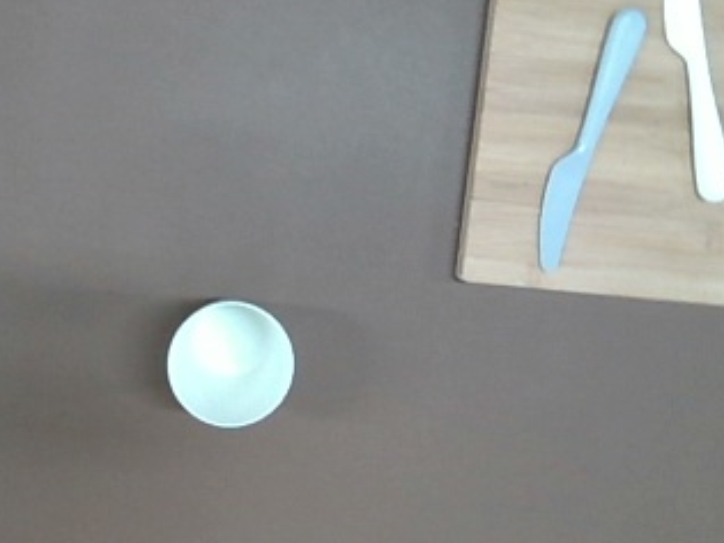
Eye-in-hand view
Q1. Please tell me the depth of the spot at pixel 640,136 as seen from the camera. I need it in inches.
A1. 24.5

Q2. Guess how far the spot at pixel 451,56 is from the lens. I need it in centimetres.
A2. 60.8

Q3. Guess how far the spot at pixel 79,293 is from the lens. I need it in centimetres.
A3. 58.9

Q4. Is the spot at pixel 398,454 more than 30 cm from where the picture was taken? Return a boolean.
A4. true

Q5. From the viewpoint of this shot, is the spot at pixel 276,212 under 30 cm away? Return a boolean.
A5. false

